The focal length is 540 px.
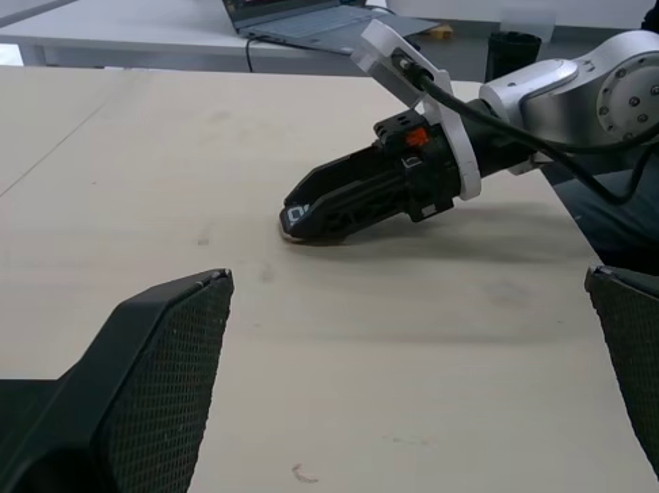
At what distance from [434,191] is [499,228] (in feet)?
0.237

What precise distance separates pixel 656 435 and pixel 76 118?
1.828ft

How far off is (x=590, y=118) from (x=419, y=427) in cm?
20.4

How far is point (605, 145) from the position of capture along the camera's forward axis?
0.971 ft

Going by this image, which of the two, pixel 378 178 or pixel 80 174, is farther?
pixel 80 174

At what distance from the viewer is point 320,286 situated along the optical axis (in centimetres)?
30.4

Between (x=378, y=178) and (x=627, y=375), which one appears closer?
(x=627, y=375)

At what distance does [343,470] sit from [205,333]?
137mm

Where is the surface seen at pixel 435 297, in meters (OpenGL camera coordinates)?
(0.060, -0.028, -0.295)

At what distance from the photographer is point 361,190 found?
317 mm

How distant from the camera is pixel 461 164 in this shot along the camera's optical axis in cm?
30.2

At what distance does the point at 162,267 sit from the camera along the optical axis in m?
0.319

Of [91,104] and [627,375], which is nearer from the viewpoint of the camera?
[627,375]

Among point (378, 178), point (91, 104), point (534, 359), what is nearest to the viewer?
point (534, 359)

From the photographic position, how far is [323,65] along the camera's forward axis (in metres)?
0.829

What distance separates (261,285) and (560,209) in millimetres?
229

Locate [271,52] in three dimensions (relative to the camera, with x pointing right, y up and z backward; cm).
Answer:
(-8.9, 30.3, -83.5)

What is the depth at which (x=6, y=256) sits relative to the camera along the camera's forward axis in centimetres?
33.0

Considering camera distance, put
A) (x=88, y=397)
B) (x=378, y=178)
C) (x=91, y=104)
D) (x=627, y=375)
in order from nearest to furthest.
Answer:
(x=88, y=397)
(x=627, y=375)
(x=378, y=178)
(x=91, y=104)

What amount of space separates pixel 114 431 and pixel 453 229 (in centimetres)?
31.5

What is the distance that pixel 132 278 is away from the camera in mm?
311

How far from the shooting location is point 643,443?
8.3cm

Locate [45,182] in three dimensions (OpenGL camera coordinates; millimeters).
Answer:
(-211, 48, -414)
